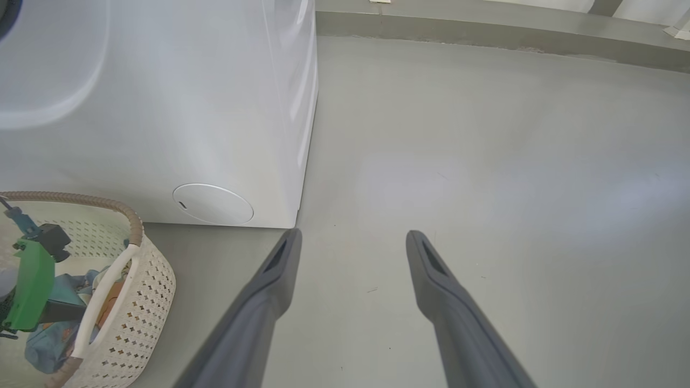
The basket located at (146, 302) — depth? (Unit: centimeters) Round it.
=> The camera is 29 centimeters from the basket located at (146, 302).
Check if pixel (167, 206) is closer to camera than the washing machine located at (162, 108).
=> No
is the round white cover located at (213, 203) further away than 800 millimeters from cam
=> No
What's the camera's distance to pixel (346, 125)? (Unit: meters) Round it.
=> 0.59 meters.
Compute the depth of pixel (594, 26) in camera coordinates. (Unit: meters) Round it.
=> 0.82 meters from the camera.
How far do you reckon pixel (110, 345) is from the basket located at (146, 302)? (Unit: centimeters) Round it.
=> ~6 centimeters
